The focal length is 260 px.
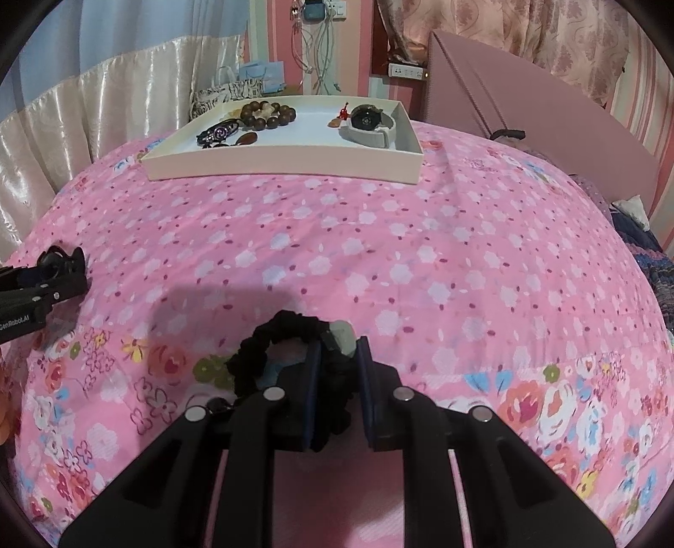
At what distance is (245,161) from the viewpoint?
236mm

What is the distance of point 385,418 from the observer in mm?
68

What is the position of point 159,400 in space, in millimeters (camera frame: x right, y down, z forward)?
(-95, 67, 103)

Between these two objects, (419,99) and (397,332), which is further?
(419,99)

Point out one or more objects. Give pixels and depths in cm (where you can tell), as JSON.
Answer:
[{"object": "pale grey-green ornament", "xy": [343, 337], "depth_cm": 11.5}, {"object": "black scrunchie", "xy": [269, 346], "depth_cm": 12.9}, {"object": "dark wooden bead bracelet", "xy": [265, 113]}, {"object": "shallow white tray", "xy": [286, 166], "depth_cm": 23.9}, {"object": "pale strap", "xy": [370, 137], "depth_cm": 28.1}]

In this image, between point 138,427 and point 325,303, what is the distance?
0.435 feet

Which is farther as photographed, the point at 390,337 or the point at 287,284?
the point at 287,284

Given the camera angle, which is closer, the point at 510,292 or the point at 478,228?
the point at 510,292

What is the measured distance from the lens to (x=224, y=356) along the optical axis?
0.12 metres

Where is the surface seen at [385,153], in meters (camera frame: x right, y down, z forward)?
(0.044, -0.110, 0.218)

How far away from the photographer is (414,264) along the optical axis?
17.0 cm

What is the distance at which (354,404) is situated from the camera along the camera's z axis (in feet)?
0.36

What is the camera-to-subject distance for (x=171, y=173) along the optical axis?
0.25m

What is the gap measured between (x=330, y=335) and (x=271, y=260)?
77mm

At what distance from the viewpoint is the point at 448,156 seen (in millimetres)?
277

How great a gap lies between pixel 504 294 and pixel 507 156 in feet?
0.93

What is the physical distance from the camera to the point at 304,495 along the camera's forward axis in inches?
3.19

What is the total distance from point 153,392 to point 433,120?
1.13 m
